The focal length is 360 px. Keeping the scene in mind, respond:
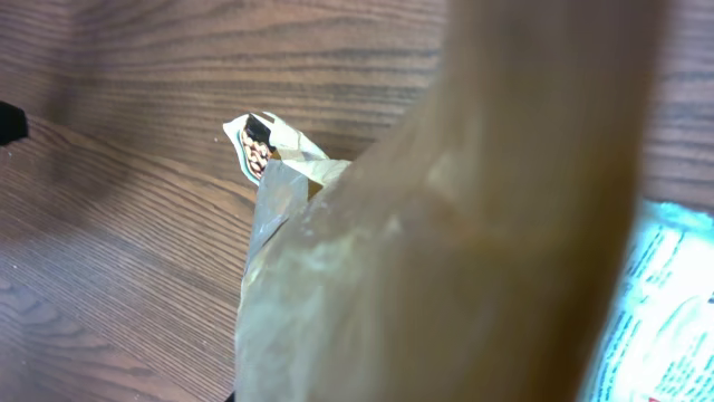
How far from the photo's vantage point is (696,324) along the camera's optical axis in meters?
0.142

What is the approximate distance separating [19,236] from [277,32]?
1.044ft

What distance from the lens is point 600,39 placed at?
14.9 cm

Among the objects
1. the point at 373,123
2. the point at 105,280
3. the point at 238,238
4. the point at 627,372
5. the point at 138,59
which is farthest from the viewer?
the point at 105,280

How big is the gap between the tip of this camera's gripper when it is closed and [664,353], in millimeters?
139

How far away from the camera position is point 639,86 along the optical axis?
0.149 meters

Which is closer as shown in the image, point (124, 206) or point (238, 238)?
point (238, 238)

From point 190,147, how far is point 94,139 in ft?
0.338

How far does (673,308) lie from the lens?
144mm

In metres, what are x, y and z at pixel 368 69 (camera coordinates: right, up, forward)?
(0.009, 0.076, 0.211)

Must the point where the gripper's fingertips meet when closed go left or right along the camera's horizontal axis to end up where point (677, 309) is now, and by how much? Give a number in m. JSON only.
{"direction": "right", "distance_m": 0.130}

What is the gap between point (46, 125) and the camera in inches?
12.44

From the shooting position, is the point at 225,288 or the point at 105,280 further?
the point at 105,280

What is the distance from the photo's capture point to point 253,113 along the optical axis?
24.0cm

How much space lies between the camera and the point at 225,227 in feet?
0.828

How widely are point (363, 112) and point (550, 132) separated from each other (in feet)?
0.331

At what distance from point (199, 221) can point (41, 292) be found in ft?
0.659

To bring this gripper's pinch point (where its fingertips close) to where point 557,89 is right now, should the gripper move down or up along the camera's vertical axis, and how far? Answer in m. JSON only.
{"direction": "up", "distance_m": 0.082}

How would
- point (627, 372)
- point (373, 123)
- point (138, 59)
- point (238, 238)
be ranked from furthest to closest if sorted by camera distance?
point (138, 59) > point (238, 238) > point (373, 123) > point (627, 372)

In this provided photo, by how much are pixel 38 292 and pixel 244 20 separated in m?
0.313

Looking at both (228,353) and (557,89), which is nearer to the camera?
(557,89)

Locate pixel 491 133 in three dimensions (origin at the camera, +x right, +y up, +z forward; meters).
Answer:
(0.063, 0.030, 0.165)

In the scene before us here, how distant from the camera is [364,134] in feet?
0.701

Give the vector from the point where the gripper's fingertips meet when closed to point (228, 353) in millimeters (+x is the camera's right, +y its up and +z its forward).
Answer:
(-89, -75, 162)

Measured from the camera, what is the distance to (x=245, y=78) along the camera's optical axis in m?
0.242

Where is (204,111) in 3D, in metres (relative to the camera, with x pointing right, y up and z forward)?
(-0.105, 0.062, 0.255)

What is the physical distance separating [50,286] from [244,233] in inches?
8.72
